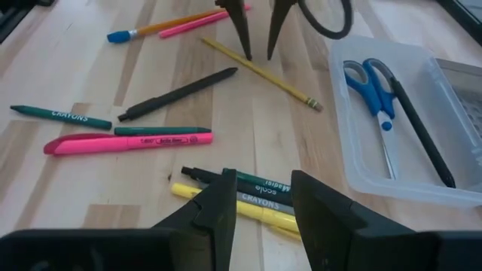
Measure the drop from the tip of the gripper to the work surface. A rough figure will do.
101mm
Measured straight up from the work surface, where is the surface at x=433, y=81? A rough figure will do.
32mm
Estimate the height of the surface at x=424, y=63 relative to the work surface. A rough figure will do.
32mm
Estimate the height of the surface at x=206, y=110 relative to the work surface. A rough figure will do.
0mm
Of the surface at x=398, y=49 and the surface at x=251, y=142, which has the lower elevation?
The surface at x=251, y=142
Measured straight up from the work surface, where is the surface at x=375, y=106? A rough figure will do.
16mm
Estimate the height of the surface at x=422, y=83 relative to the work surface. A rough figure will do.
20mm
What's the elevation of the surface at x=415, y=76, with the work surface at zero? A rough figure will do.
17mm
